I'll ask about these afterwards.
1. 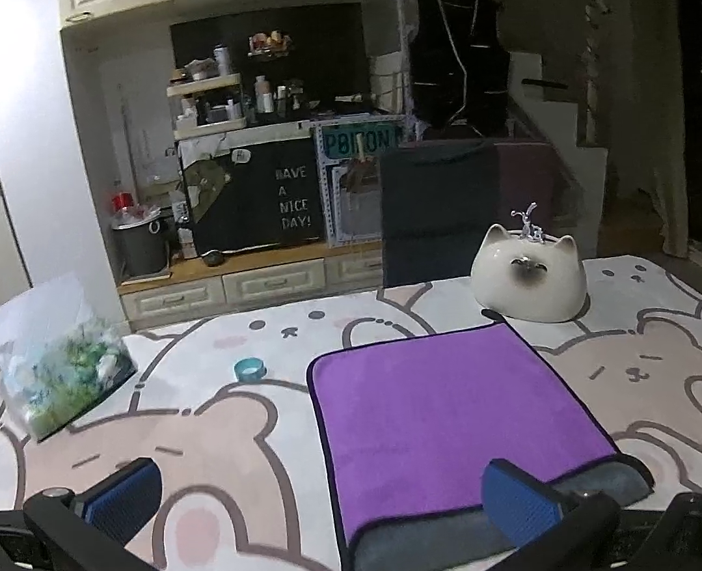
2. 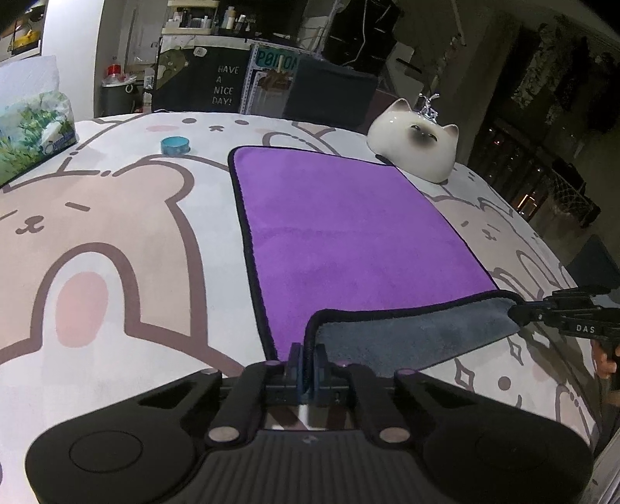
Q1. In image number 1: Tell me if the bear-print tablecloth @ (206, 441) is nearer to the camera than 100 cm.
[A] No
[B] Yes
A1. [B] Yes

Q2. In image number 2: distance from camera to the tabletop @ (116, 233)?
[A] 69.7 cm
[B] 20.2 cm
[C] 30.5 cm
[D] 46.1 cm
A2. [B] 20.2 cm

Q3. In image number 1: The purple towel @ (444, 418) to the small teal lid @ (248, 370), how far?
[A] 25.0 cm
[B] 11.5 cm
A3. [A] 25.0 cm

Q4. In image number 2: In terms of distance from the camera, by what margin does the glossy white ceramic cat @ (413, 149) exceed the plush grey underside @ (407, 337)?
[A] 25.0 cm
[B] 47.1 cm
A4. [A] 25.0 cm

